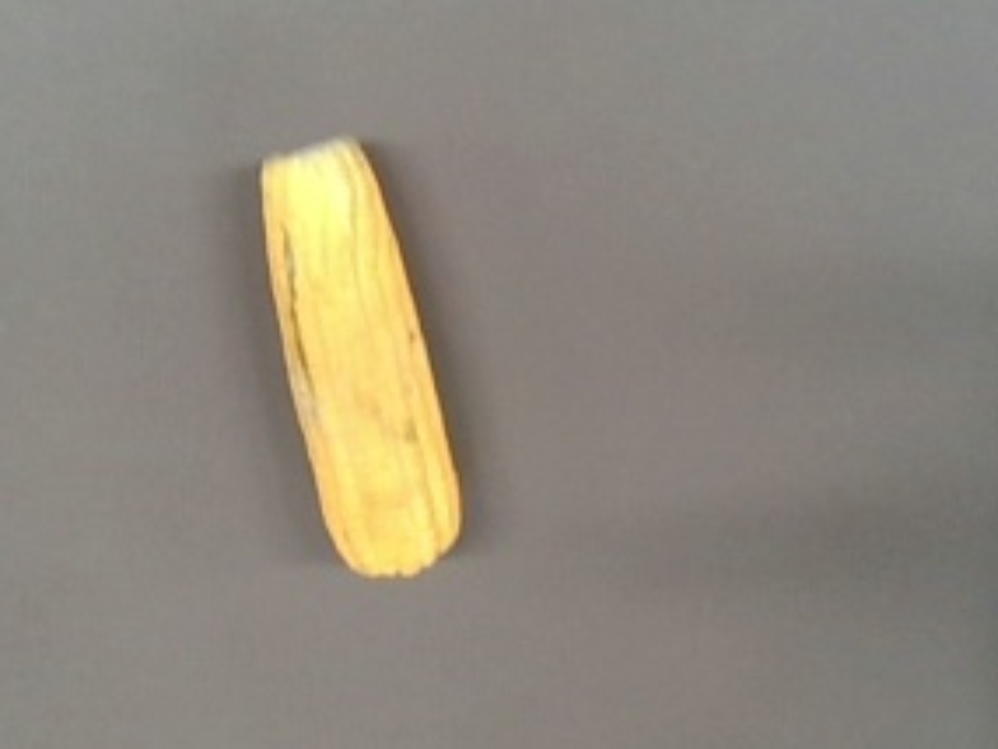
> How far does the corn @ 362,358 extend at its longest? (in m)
0.152
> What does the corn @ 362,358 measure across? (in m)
0.048
